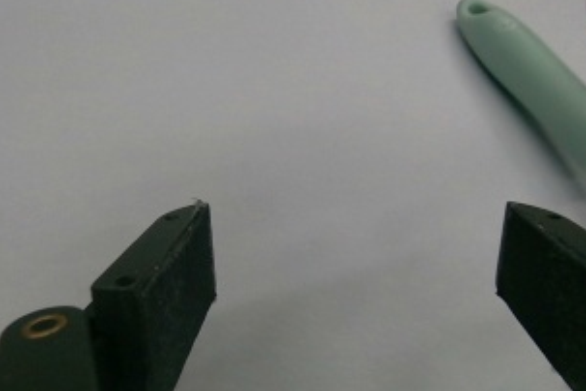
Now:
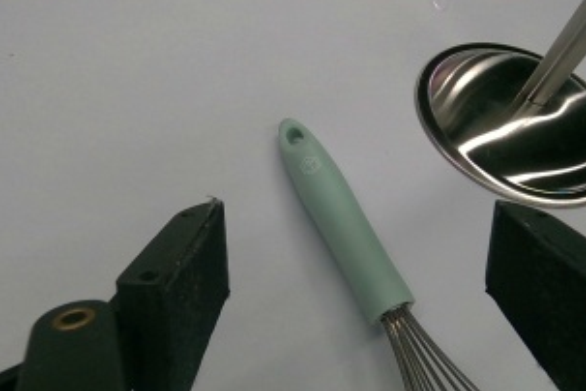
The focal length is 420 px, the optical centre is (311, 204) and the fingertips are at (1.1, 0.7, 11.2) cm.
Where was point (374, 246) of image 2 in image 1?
[584, 95]
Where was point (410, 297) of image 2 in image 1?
out of view
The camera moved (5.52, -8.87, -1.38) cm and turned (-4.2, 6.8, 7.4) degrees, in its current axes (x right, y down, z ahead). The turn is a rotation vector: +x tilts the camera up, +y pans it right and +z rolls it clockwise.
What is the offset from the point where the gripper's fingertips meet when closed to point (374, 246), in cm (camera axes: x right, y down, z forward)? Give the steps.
In image 1: (584, 95)
Lens distortion: small
With the camera's turn undone = (584, 95) rotated by (4.2, -6.8, -7.4) degrees = (506, 40)
Disparity in y = 40 − 246 = -206 px
Pixels from centre = 40 − 204 = -164 px
Depth = (focal length × move down − pixels from centre × move ahead) ÷ disparity = (420 × (-8.87) − (-164) × (-1.38)) ÷ (-206) = (-3725.4 − 226.32) ÷ (-206) = -3951.72 ÷ (-206) = 19.2 cm
Right of the camera = (x − centre x) × depth ÷ focal length = (374 − 311) × 19.2 ÷ 420 = 2.9 cm
Down from the camera = (y − centre y) × depth ÷ focal length = (246 − 204) × 19.2 ÷ 420 = 1.9 cm
Offset = (right, down, depth) − fingertips = (2.9, 1.9, 19.2) − (1.1, 0.7, 11.2) = (1.8, 1.2, 8.0) cm
Between the fingers? no
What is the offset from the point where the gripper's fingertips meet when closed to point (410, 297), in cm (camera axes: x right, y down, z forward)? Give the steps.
In image 1: out of view, so can't triangulate
Depth ≈ 17.7 cm
Right of the camera = (x − centre x) × depth ÷ focal length = (410 − 311) × 17.7 ÷ 420 = 4.2 cm
Down from the camera = (y − centre y) × depth ÷ focal length = (297 − 204) × 17.7 ÷ 420 = 3.9 cm
Offset = (right, down, depth) − fingertips = (4.2, 3.9, 17.7) − (1.1, 0.7, 11.2) = (3.1, 3.2, 6.5) cm
Between the fingers? no
